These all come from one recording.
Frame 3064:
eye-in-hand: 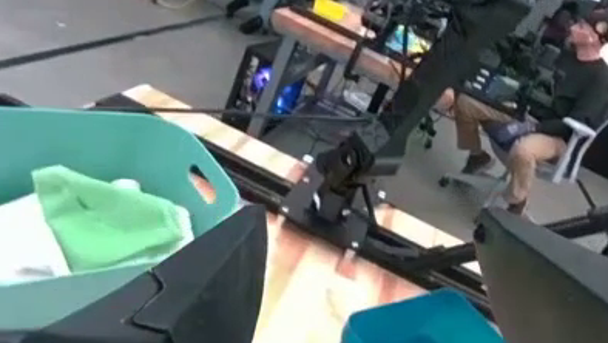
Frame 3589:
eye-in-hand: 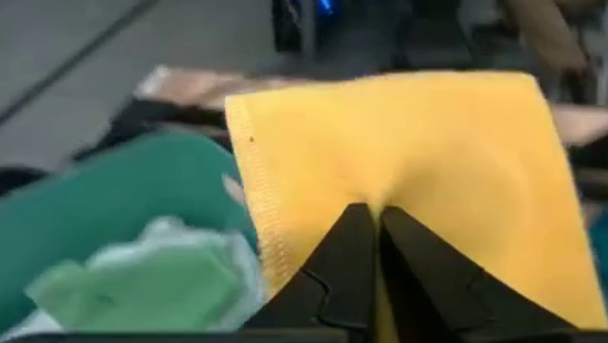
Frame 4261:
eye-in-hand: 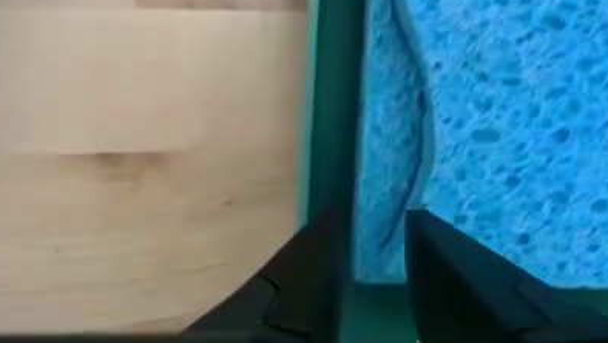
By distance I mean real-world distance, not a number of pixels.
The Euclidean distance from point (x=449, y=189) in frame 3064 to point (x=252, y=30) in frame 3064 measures 8 ft.
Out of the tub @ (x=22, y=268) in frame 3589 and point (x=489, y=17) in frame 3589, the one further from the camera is point (x=489, y=17) in frame 3589.
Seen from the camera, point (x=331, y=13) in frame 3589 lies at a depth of 8 ft.
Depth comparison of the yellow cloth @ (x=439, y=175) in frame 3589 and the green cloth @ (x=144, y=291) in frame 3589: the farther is the green cloth.
